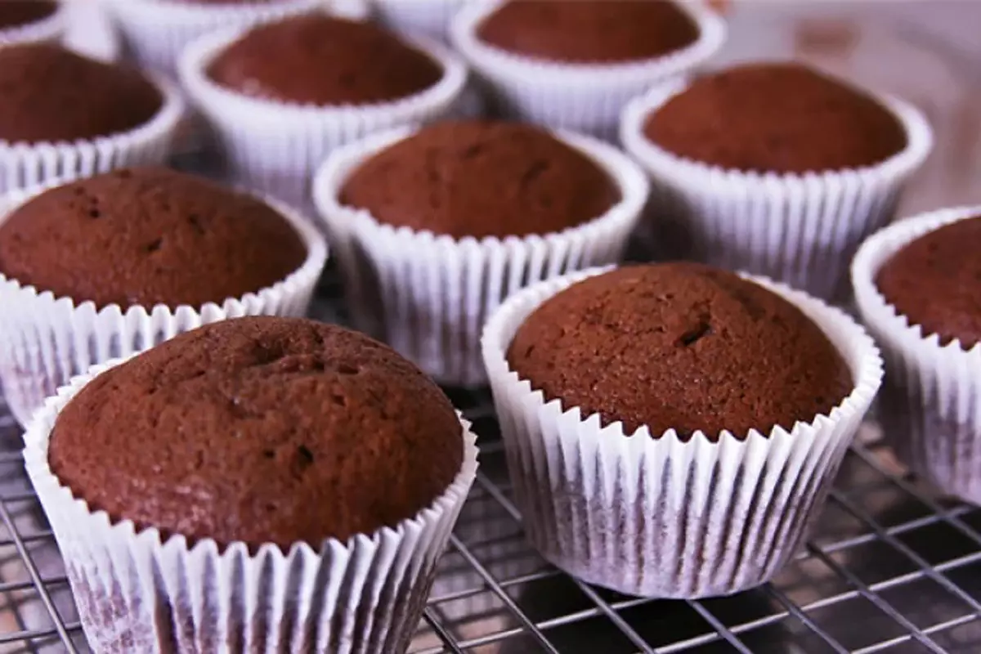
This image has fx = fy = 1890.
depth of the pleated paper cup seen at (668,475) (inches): 12.4
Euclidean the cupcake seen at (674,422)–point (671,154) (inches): 4.8
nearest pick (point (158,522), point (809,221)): point (158,522)
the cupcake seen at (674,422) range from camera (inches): 12.4
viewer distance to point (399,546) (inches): 11.2
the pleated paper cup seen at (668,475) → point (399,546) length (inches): 2.1
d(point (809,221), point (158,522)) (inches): 7.4
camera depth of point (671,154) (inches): 16.6
